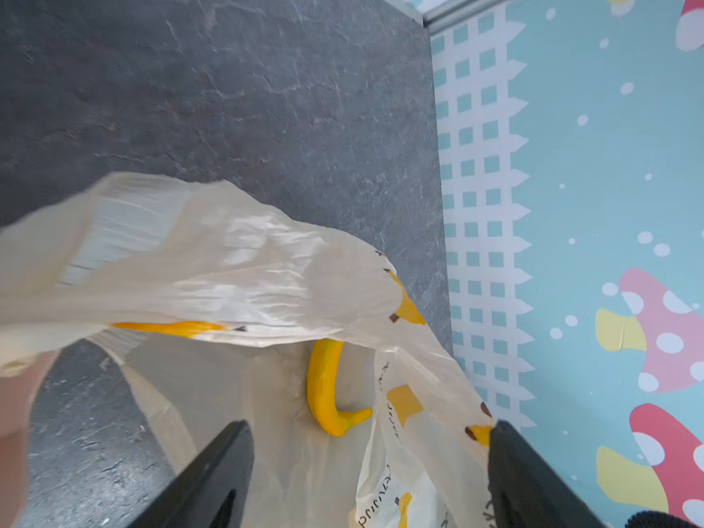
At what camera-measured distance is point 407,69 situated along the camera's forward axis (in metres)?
0.545

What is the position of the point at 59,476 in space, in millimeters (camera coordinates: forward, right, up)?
(235, -203, -138)

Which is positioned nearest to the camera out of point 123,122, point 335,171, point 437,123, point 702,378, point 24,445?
point 24,445

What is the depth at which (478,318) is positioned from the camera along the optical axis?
70.2 centimetres

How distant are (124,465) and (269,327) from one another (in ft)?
0.720

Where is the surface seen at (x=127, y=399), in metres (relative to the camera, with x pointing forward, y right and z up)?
(0.263, -0.176, -0.100)

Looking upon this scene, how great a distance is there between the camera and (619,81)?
1.534 ft

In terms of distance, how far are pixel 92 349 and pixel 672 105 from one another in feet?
2.409

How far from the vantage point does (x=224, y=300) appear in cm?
13.8

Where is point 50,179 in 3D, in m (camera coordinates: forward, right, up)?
(0.227, -0.204, 0.054)

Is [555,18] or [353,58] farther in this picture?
[555,18]

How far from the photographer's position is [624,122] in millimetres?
472

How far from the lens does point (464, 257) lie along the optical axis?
0.695 m

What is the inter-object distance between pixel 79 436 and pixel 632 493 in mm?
833

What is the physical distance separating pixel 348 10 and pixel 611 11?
15.70 inches

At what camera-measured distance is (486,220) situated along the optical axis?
64.6 cm

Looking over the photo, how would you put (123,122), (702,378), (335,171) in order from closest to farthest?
(123,122) → (335,171) → (702,378)

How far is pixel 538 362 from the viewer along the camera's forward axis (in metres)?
0.633

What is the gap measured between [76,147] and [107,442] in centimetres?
20.5

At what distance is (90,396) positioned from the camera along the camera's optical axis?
24.6 cm

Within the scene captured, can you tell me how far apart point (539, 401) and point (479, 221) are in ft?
1.217

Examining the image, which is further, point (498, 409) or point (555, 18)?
point (498, 409)
